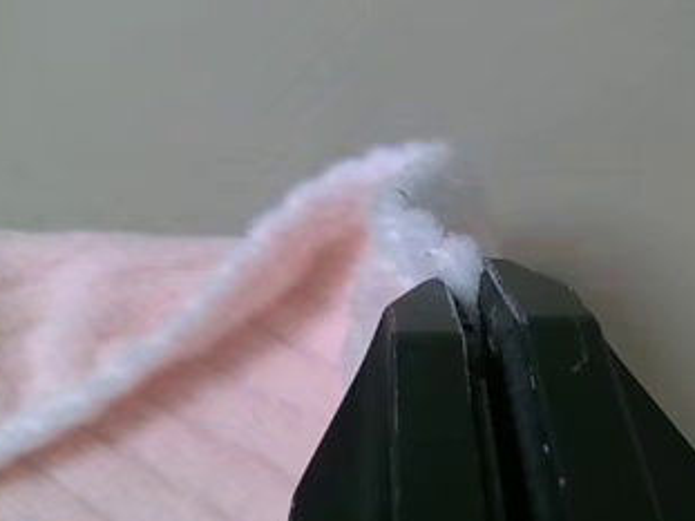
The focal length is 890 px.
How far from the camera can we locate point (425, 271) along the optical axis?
98 millimetres

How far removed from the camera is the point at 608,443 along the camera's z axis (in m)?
0.065

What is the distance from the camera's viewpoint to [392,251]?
0.109m

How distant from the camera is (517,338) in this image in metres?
0.075

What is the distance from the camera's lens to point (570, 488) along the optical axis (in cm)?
6.2

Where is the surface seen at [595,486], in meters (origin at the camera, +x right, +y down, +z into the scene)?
(0.018, 0.016, 0.062)

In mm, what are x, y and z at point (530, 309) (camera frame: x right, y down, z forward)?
(16, 4, 78)

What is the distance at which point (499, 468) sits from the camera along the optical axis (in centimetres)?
7.1

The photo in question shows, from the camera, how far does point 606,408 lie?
6.8 centimetres

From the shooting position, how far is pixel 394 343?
0.075m

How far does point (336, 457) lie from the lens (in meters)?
0.069

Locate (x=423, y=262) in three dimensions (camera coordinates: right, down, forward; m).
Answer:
(0.009, 0.000, 0.099)
